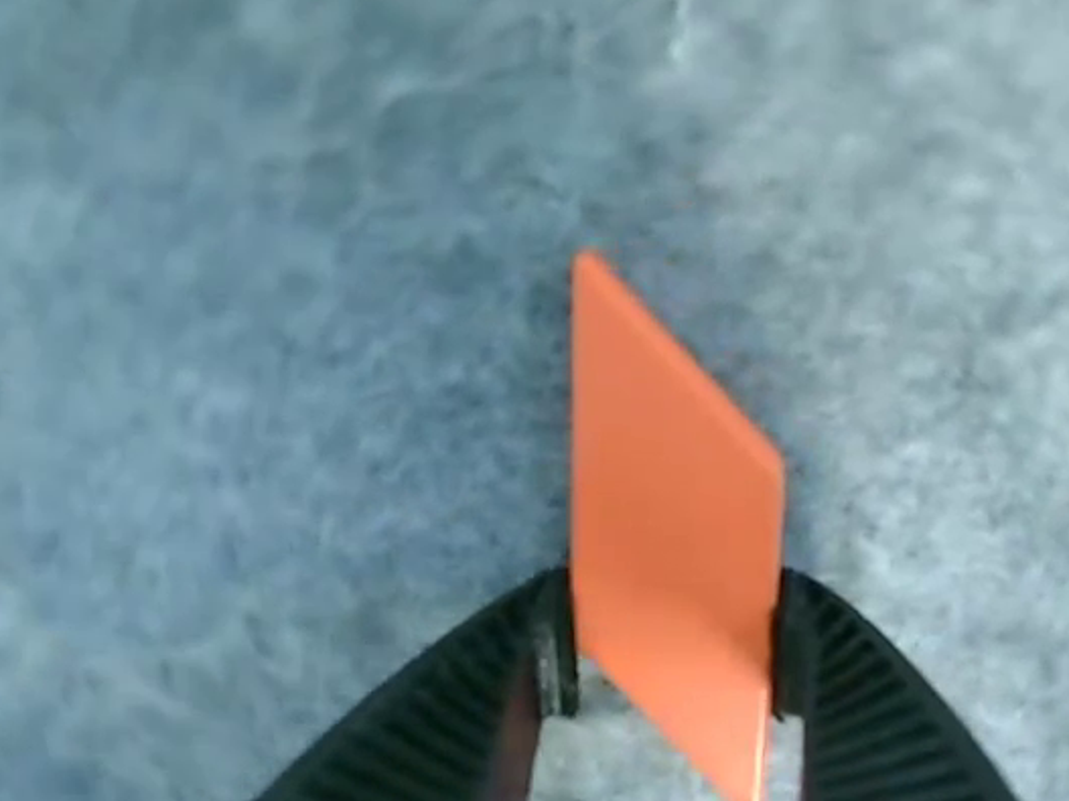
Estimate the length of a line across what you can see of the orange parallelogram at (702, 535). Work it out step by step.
True span ≈ 2.4 cm
Edges: (573, 535), (779, 535)
Span in pixels = 779 - 573 = 206 px
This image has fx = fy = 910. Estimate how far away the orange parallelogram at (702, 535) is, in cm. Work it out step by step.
Depth = focal length · true span / span in pixels = 910 · 2.4 / 206 = 10.6 cm
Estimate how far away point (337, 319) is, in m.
0.111
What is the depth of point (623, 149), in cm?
10.6
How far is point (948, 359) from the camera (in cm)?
11.3
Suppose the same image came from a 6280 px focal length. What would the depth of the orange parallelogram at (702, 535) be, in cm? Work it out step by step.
Depth = focal length · true span / span in pixels = 6280 · 2.4 / 206 = 73.2 cm
